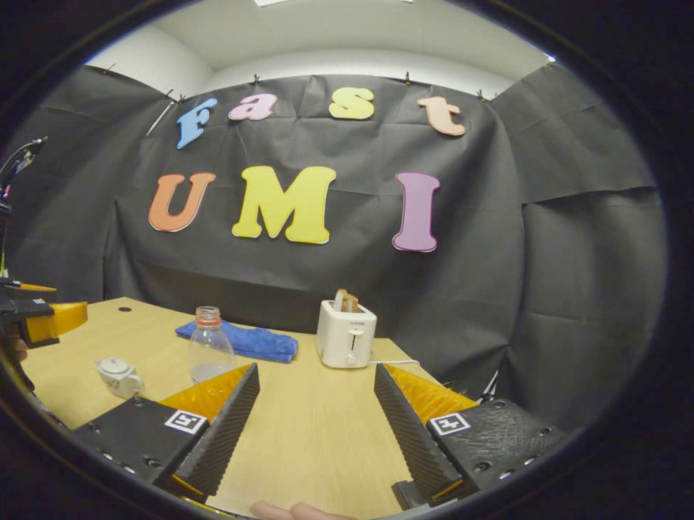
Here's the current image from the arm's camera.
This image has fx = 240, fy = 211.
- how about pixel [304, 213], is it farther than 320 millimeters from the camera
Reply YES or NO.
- YES.
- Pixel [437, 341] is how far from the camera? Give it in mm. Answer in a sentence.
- Relative to the camera, pixel [437, 341] sits at a depth of 706 millimeters.
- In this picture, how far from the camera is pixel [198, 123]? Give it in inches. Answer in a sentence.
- The camera sees pixel [198, 123] at a depth of 33.8 inches.
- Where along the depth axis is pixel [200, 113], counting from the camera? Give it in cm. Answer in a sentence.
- The depth of pixel [200, 113] is 86.0 centimeters.
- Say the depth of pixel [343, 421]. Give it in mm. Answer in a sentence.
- Along the camera's viewing axis, pixel [343, 421] is 312 millimeters out.
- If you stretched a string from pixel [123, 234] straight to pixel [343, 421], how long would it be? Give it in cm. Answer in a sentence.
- Taking depth into account, pixel [123, 234] and pixel [343, 421] are 130.2 centimeters apart.
